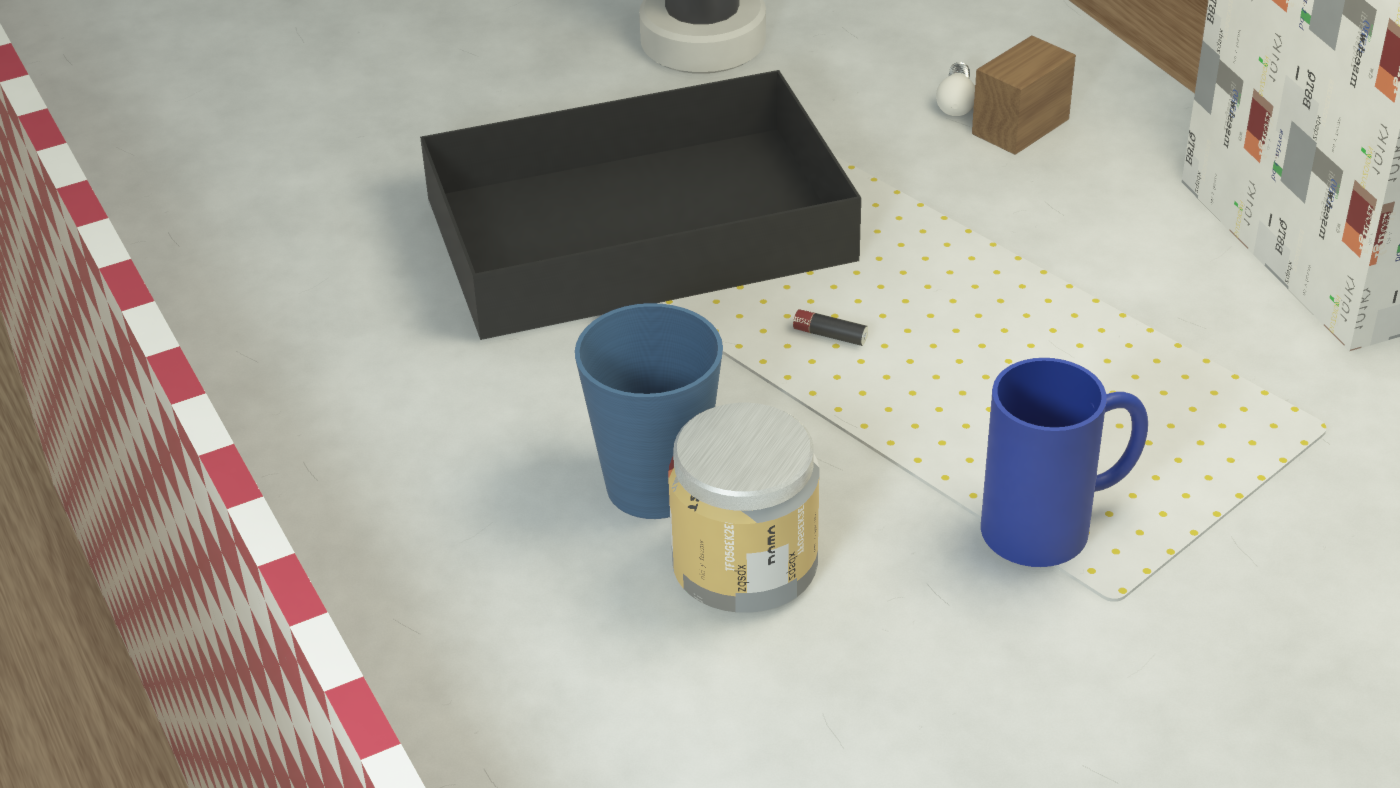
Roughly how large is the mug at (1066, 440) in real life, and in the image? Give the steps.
Physical span ≈ 12.3 cm
Edges: (1056, 564), (1073, 363)
Span in the image = √((1073 - 1056)² + (564 - 363)²) = 202 px
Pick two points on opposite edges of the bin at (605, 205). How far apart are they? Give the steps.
Physical span ≈ 28.9 cm
Edges: (443, 239), (835, 158)
Span in the image = √((835 - 443)² + (239 - 158)²) = 400 px
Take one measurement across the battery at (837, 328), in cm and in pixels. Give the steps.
Physical span ≈ 5.3 cm
Edges: (794, 318), (867, 336)
Span in the image = √((867 - 794)² + (336 - 318)²) = 75 px
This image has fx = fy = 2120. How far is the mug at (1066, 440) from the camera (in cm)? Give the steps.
Distance from the camera = focal length × physical span / span in the image = 2120 × 12.3 / 202 = 129.1 cm
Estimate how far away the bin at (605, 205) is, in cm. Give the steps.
Distance from the camera = focal length × physical span / span in the image = 2120 × 28.9 / 400 = 153.2 cm
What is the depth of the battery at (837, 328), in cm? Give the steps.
Distance from the camera = focal length × physical span / span in the image = 2120 × 5.3 / 75 = 149.8 cm
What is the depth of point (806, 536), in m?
1.236
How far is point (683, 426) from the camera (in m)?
1.241
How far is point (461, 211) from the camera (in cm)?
157.0
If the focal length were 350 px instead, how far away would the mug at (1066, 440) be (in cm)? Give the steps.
Distance from the camera = focal length × physical span / span in the image = 350 × 12.3 / 202 = 21.3 cm
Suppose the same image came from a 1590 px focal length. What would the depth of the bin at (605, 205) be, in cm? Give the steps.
Distance from the camera = focal length × physical span / span in the image = 1590 × 28.9 / 400 = 114.9 cm
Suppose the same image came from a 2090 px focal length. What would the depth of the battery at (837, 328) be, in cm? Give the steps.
Distance from the camera = focal length × physical span / span in the image = 2090 × 5.3 / 75 = 147.7 cm
